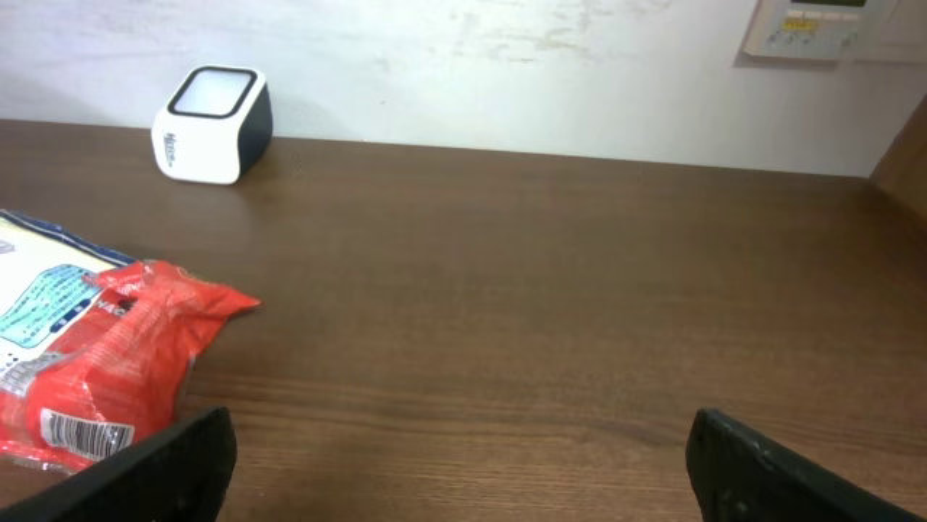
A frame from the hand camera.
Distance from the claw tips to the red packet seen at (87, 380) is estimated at 22 centimetres.
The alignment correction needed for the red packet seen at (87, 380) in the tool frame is 18 centimetres left and 8 centimetres down.
